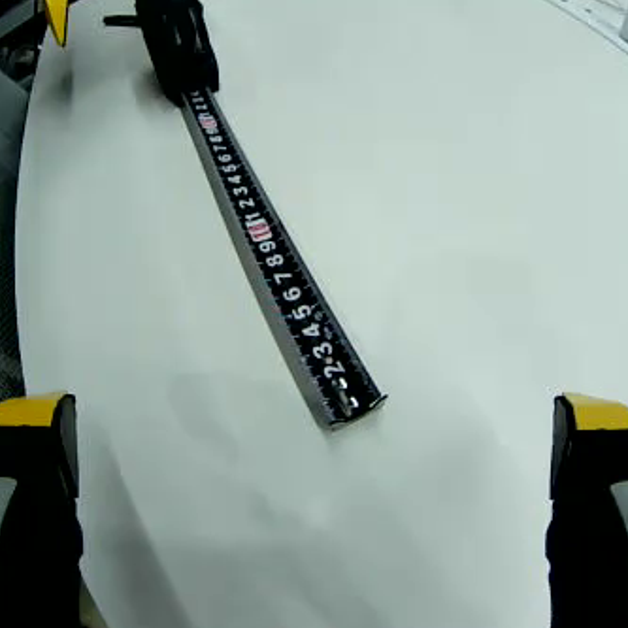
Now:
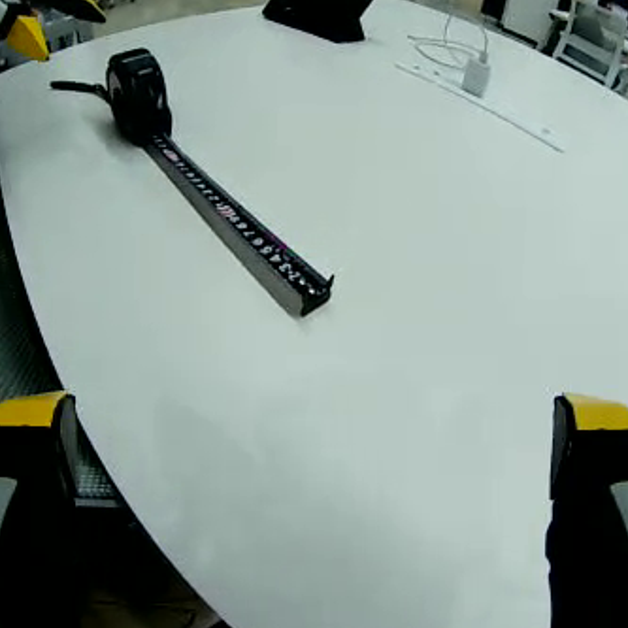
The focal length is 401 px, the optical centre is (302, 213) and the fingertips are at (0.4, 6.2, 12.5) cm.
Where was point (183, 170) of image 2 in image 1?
[213, 141]
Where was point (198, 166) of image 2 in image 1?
[235, 135]
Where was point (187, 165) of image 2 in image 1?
[223, 132]
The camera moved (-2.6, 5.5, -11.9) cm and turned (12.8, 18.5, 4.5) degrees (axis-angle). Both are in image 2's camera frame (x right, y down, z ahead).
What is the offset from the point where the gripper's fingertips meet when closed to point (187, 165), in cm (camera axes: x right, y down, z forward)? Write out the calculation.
In image 1: (223, 132)
Lens distortion: small
Without the rotation = (223, 132) rotated by (-12.8, -18.5, -4.5) degrees = (73, 232)
Disparity in x = 73 - 187 = -114 px
Pixels from centre = 73 - 302 = -229 px
Depth = (focal length * move right - pixels from centre * move ahead) / disparity = (401 * (-2.6) - (-229) * (-11.9)) / (-114) = (-1042.6 - 2725.1) / (-114) = -3767.7 / (-114) = 33.0 cm
Right of the camera ~ -9.8 cm
Down from the camera ~ -4.2 cm
From the fingertips = (right, down, depth) - fingertips = (-9.8, -4.2, 33.0) - (0.4, 6.2, 12.5) = (-10.2, -10.4, 20.5) cm
Is that point where the fingertips would close? no
